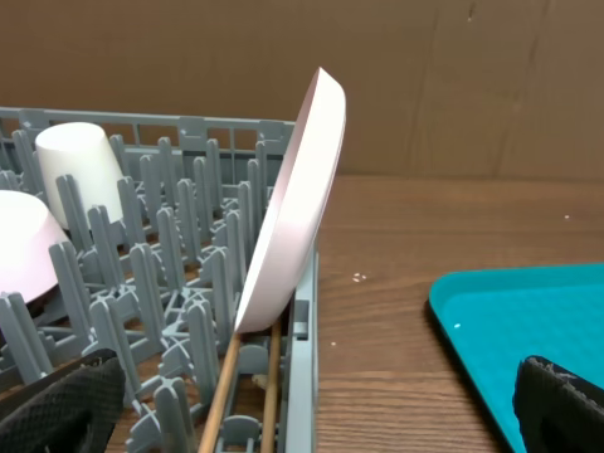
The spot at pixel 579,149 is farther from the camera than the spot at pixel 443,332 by 26.6 centimetres.
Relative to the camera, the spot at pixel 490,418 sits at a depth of 26.8 centimetres.
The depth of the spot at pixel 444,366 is 30.6 centimetres.
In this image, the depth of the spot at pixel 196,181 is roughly 46.5 centimetres.
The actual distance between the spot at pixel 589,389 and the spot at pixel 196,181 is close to 43.6 centimetres.
